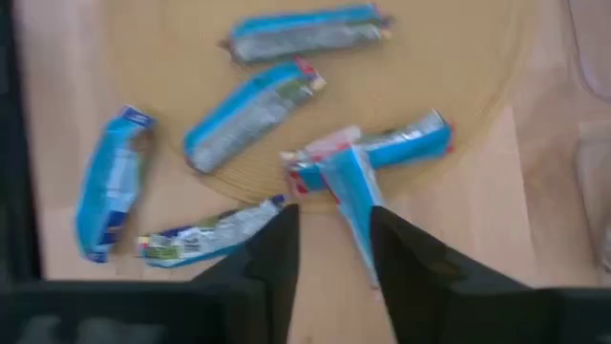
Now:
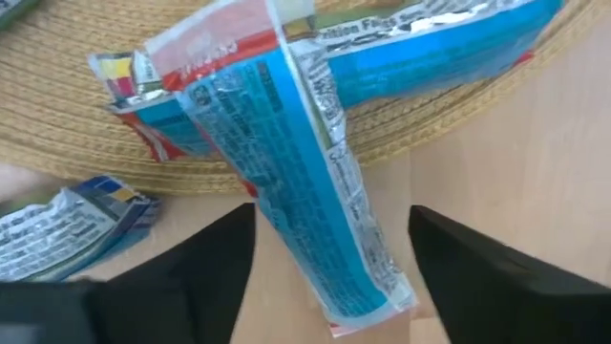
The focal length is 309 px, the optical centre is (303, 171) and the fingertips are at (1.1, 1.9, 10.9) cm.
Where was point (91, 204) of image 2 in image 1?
[274, 205]
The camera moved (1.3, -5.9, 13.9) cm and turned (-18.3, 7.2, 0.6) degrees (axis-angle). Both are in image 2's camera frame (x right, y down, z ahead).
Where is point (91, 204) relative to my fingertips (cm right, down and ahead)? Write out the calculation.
In image 1: (274, 205)
Lens distortion: small
With the camera's turn undone = (274, 205) rotated by (18.3, -7.2, -0.6) degrees = (233, 105)
Disparity in x = 233 - 91 = 142 px
Pixels from centre = 233 - 303 = -70 px
Depth = (focal length * move right - pixels from centre * move ahead) / disparity = (309 * 1.3 - (-70) * 13.9) / 142 = (401.7 - (-973)) / 142 = 1374.7 / 142 = 9.7 cm
Right of the camera = (x - centre x) * depth / focal length = (91 - 303) * 9.7 / 309 = -6.7 cm
Down from the camera = (y - centre y) * depth / focal length = (204 - 171) * 9.7 / 309 = 1.0 cm
Offset = (right, down, depth) - fingertips = (-6.7, 1.0, 9.7) - (1.1, 1.9, 10.9) = (-7.8, -0.9, -1.2) cm
Is that point where the fingertips would close? no
